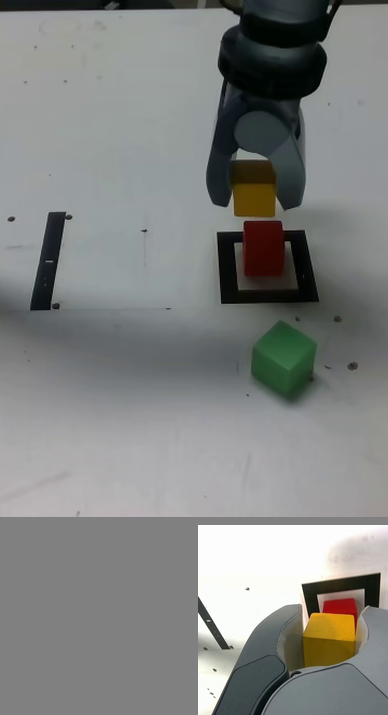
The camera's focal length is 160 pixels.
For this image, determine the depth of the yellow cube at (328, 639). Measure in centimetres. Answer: 11.3
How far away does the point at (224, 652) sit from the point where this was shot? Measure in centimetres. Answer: 32.1
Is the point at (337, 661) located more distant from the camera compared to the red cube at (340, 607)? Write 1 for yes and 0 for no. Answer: 0
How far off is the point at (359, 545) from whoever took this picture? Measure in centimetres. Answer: 16.7
